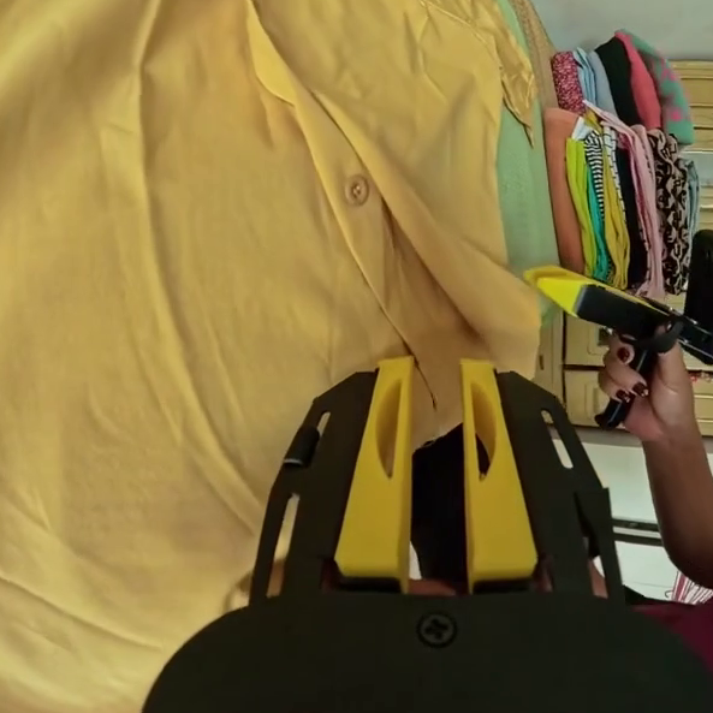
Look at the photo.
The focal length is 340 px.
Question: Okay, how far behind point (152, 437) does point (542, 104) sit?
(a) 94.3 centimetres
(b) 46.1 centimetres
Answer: b

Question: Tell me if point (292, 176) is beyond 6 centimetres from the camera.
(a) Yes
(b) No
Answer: a

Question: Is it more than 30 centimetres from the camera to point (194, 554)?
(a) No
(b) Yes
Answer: a

